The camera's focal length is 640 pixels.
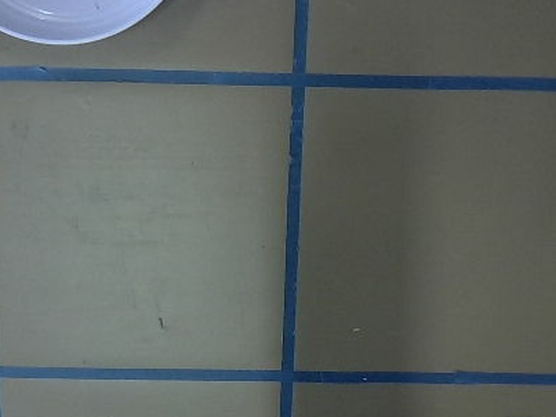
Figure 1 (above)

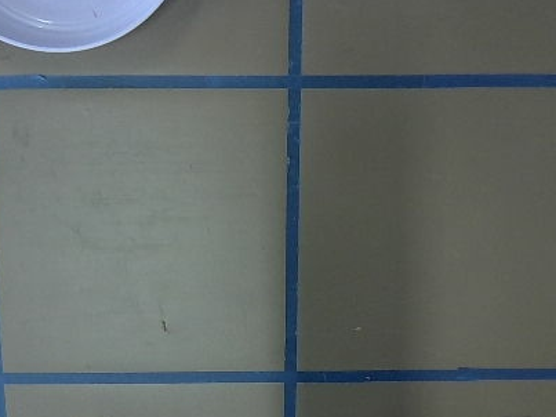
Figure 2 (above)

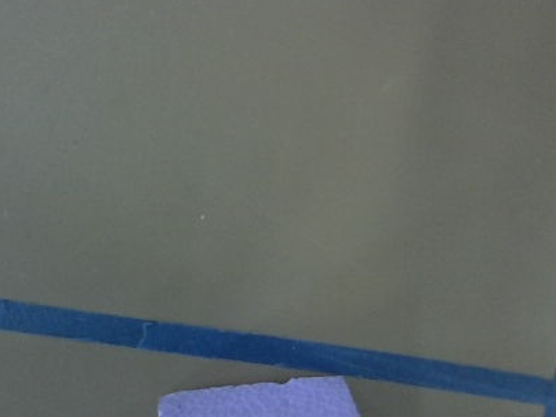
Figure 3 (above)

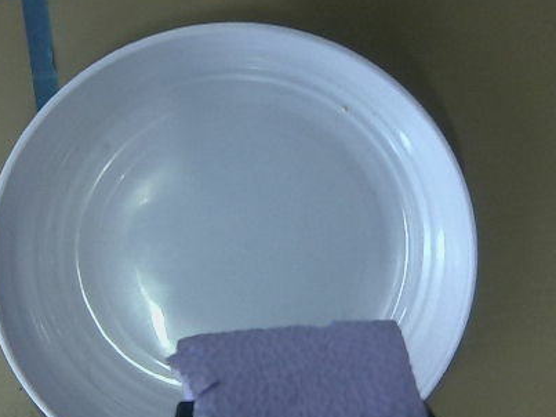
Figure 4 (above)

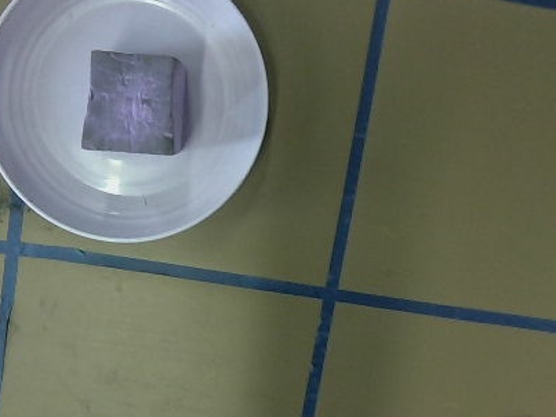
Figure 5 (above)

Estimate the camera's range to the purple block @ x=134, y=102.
About 40.0 cm.
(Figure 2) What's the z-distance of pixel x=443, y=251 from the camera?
About 51.8 cm.
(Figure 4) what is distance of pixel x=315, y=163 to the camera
About 27.3 cm.
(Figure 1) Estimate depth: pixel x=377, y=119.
About 48.8 cm.
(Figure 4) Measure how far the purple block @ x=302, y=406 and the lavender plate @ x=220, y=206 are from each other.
About 14.2 cm.
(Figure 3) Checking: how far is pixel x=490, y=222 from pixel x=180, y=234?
About 9.8 cm.
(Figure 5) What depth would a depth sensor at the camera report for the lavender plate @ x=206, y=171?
About 46.5 cm.
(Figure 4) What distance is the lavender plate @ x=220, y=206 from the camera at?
About 27.5 cm.
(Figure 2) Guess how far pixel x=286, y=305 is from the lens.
About 52.0 cm.
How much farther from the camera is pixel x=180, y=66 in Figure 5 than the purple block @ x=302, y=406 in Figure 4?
27.8 cm.
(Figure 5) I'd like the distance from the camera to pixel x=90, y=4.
About 44.4 cm.
